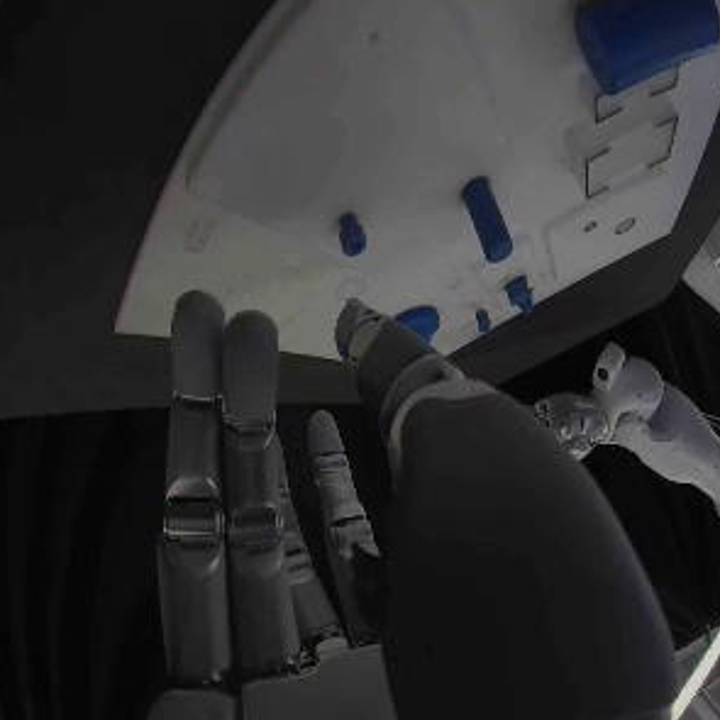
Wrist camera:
depth to the spot at pixel (662, 320): 99.5cm
depth of the board at (394, 135): 13.3cm
